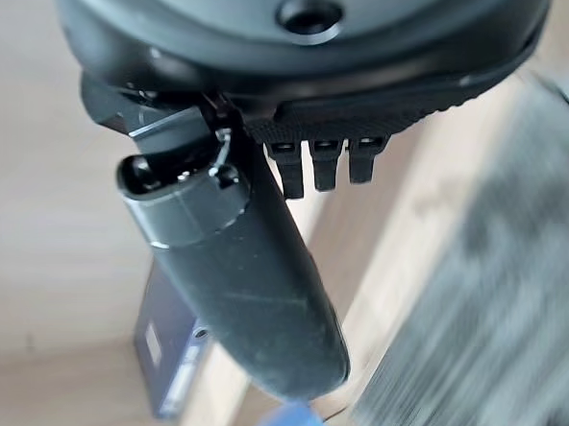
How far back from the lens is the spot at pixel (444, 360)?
614 mm

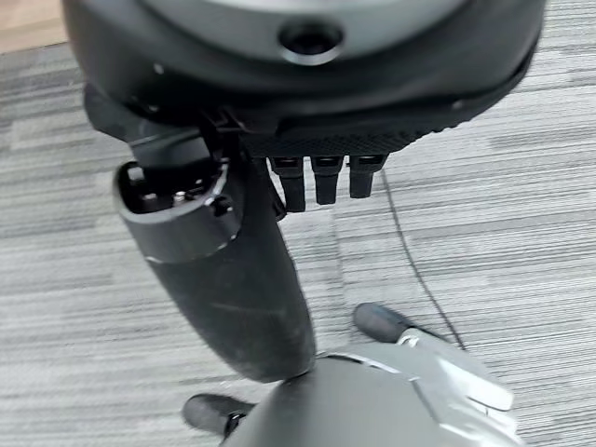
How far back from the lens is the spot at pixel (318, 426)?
111 mm

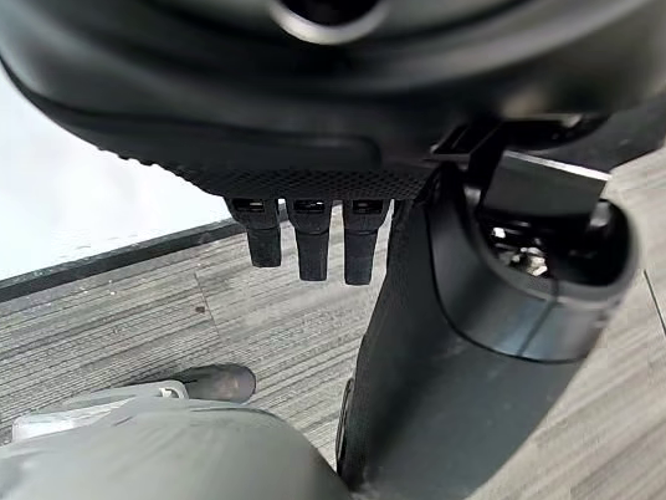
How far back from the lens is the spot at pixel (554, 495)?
690 mm

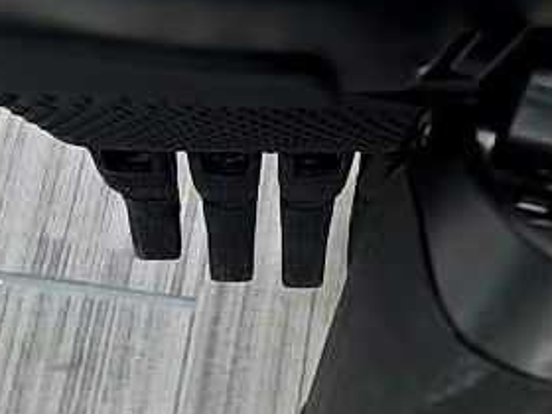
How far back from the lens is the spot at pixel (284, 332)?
577 mm

